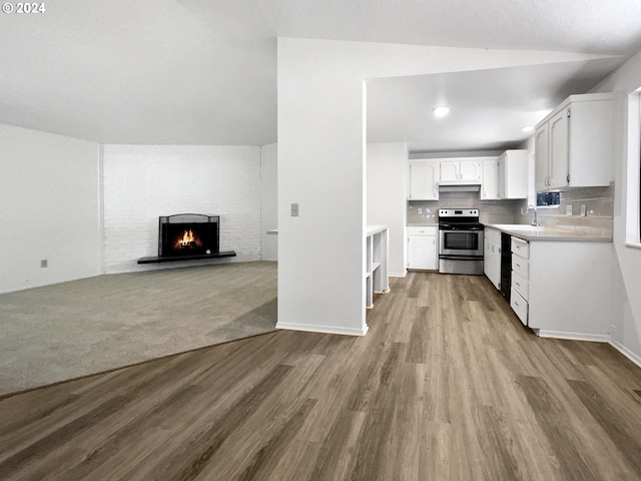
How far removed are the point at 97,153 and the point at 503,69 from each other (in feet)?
21.9

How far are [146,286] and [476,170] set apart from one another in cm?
594

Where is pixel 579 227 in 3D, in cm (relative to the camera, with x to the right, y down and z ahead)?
(270, -13, 405)

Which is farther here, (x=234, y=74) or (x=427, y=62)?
(x=234, y=74)

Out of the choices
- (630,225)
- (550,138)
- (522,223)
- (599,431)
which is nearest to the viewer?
(599,431)

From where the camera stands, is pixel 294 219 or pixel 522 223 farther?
pixel 522 223

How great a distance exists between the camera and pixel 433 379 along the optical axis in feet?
8.11

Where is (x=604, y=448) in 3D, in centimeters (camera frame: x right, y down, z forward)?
(126, 92, 172)

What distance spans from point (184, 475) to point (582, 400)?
2117 millimetres

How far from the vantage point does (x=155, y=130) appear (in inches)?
256

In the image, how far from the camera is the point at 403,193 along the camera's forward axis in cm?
655

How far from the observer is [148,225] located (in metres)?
7.54

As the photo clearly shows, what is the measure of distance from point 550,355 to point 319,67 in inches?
117

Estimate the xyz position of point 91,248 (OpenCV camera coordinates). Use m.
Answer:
(-4.09, 0.13, 6.95)

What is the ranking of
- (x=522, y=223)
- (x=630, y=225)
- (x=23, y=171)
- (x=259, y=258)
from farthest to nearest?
(x=259, y=258), (x=522, y=223), (x=23, y=171), (x=630, y=225)

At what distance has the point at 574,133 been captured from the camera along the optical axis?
3.33 metres

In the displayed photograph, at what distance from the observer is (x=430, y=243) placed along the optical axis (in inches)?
281

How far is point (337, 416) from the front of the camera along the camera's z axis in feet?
6.59

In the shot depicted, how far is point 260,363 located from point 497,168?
6.03 meters

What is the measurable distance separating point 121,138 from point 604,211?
7.08 meters

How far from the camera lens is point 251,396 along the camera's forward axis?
2244 mm

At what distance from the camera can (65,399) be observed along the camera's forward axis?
2.22 m
